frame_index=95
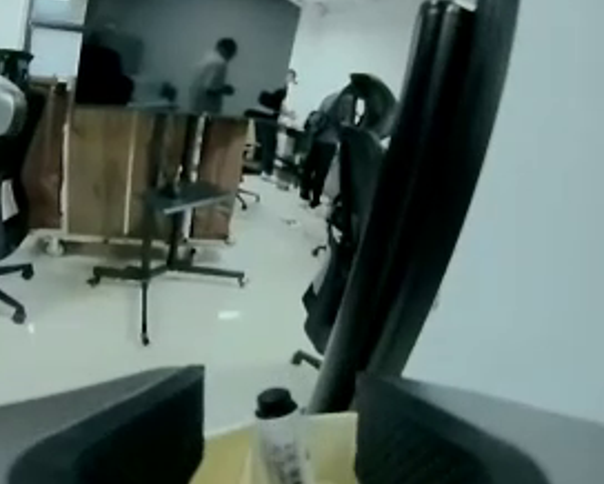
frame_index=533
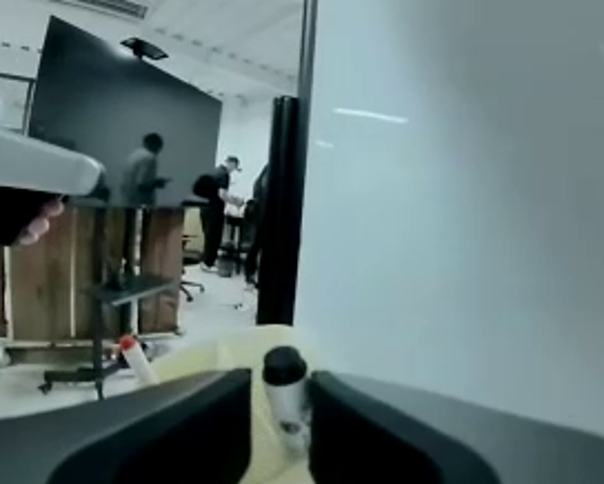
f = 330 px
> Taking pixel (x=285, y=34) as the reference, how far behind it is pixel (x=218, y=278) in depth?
3.7 feet
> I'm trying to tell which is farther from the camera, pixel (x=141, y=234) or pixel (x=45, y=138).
pixel (x=141, y=234)
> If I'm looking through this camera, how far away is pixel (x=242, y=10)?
9.3 feet
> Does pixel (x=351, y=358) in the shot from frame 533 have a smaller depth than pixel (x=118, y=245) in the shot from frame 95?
yes
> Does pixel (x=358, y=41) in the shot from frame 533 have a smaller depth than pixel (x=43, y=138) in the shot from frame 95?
yes
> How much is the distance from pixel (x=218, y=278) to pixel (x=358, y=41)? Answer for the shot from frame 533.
14.7 feet
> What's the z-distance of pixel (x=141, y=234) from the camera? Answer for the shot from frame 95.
6.4 feet
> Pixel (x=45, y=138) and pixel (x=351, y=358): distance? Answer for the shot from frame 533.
4.4 feet
